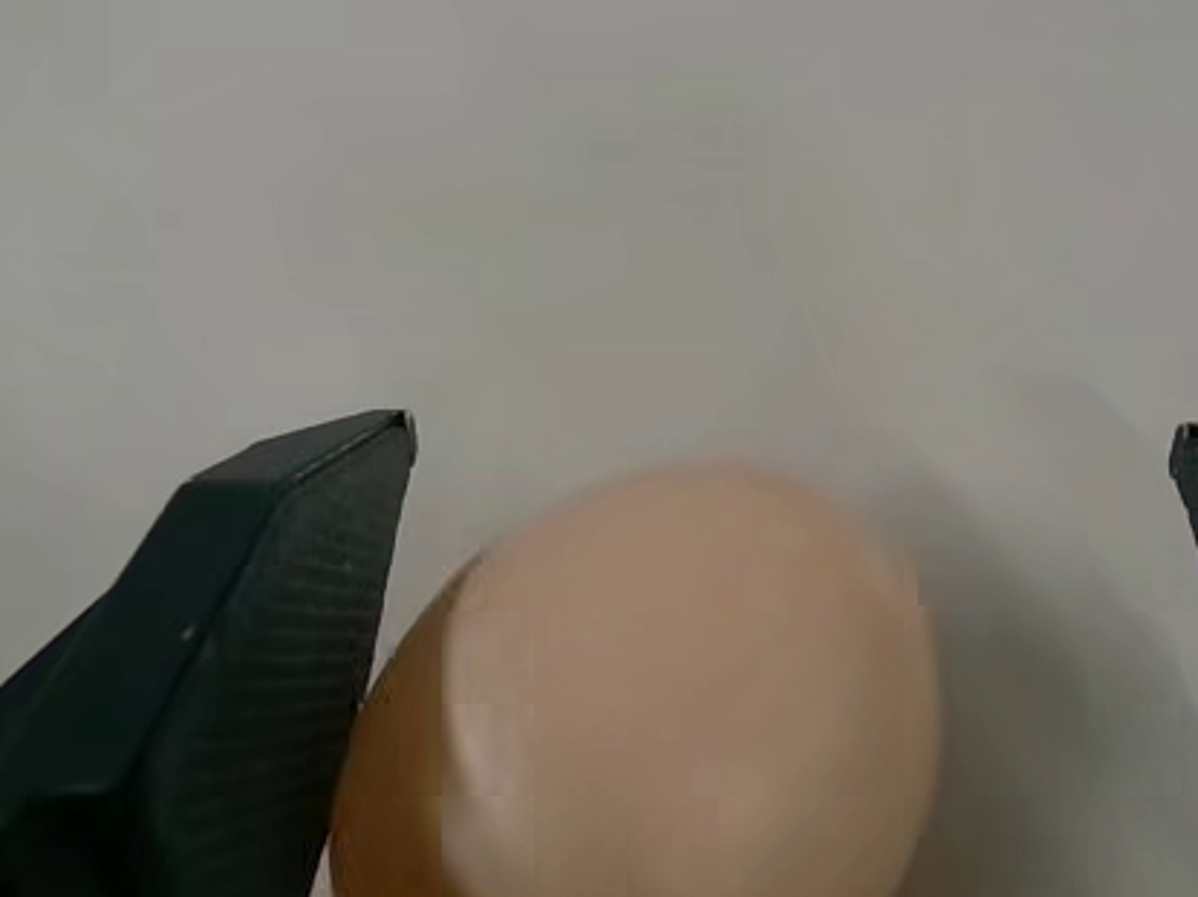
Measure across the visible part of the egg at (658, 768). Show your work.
Physical span ≈ 4.2 cm
Edge pixels: (344, 768), (936, 768)
Apparent span = 936 - 344 = 592 px
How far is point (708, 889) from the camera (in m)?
0.069
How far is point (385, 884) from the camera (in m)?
0.074
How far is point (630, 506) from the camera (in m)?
0.087
